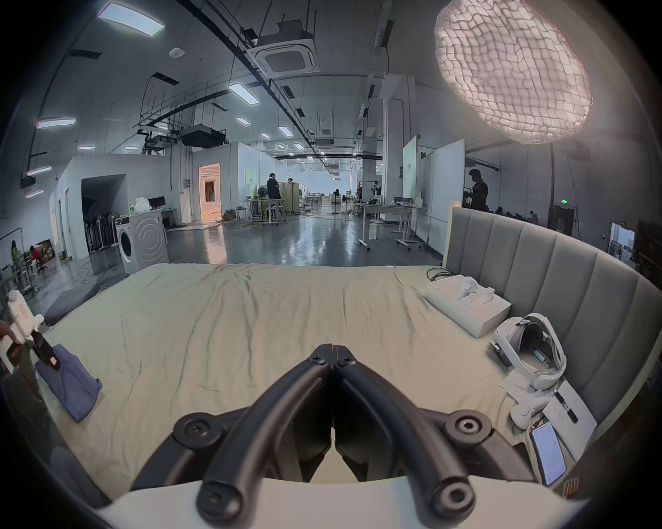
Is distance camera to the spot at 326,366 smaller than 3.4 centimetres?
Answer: No
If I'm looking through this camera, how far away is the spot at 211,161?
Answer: 588.5 centimetres
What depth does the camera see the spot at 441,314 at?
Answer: 60.1 centimetres
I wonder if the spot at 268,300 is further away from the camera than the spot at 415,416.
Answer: Yes
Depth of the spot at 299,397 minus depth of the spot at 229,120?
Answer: -527.2 centimetres
